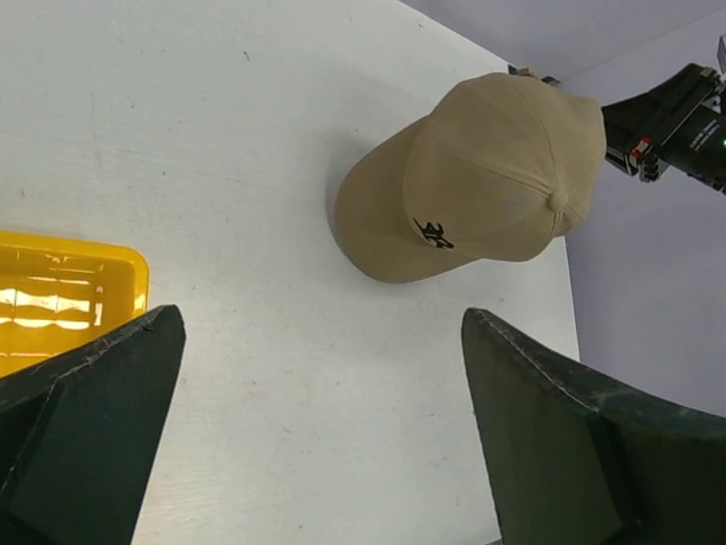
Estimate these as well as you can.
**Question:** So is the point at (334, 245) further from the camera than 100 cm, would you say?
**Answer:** no

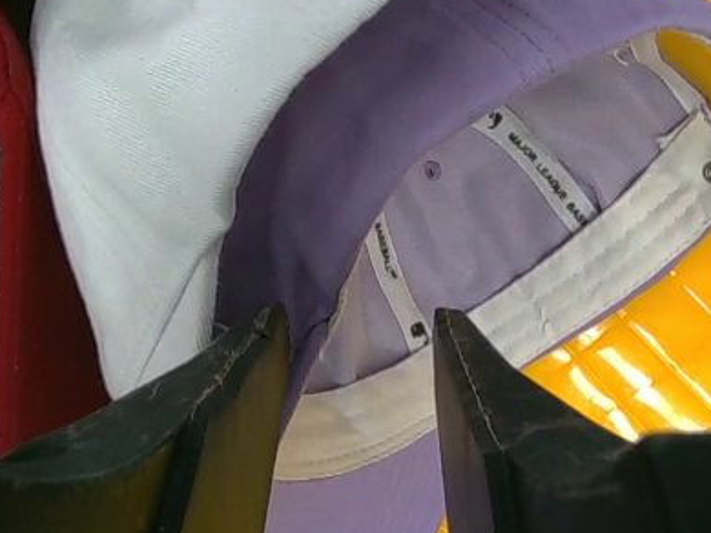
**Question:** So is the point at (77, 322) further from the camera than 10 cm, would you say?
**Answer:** yes

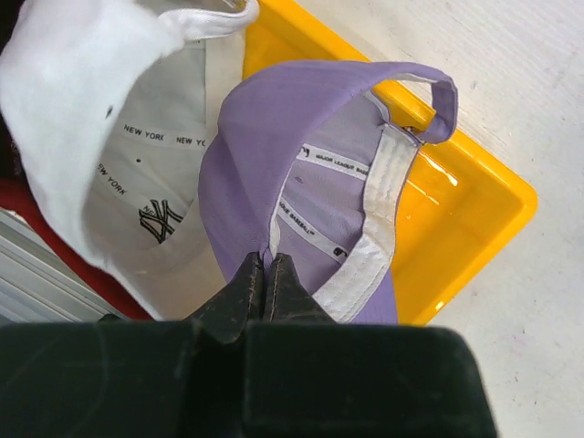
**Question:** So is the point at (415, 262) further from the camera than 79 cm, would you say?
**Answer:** no

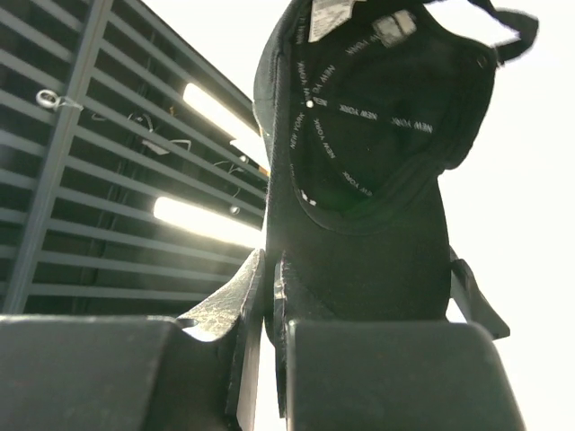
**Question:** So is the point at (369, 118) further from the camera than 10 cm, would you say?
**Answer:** yes

